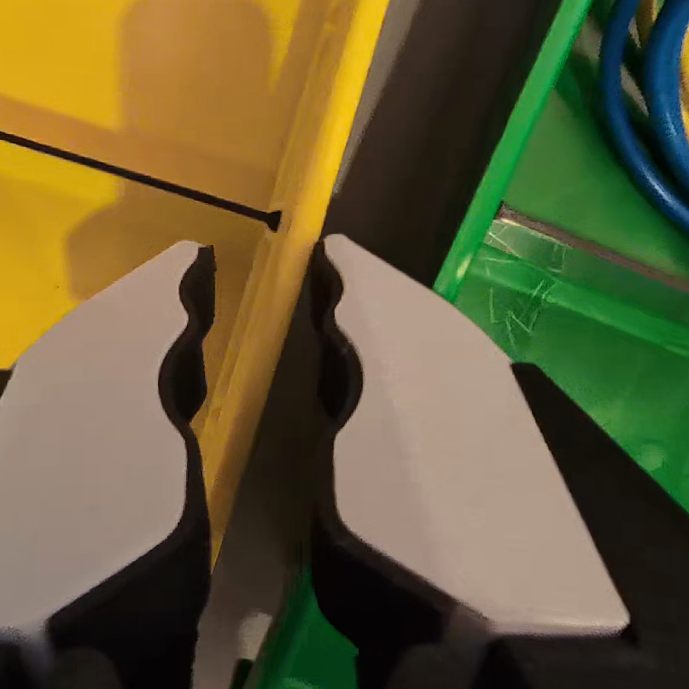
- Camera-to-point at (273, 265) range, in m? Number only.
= 0.137
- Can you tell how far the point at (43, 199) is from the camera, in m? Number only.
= 0.216
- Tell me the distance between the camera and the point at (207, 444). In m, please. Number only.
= 0.156
